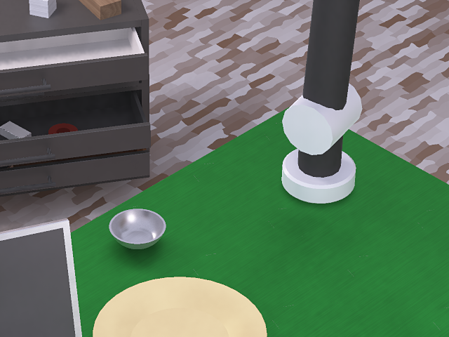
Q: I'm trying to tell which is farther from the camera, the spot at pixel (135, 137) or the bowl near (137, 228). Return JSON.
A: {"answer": "spot at pixel (135, 137)"}
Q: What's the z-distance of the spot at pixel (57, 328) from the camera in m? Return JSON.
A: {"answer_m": 2.41}
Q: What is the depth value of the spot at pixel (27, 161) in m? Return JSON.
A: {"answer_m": 4.02}
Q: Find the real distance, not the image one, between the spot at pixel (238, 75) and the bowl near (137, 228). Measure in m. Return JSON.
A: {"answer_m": 2.06}
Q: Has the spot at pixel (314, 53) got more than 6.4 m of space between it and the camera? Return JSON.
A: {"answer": false}
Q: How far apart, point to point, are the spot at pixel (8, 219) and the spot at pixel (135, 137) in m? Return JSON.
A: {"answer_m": 0.37}
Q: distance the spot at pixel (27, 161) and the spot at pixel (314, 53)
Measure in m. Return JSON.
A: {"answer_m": 1.52}
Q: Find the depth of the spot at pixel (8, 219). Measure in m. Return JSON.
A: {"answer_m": 4.21}
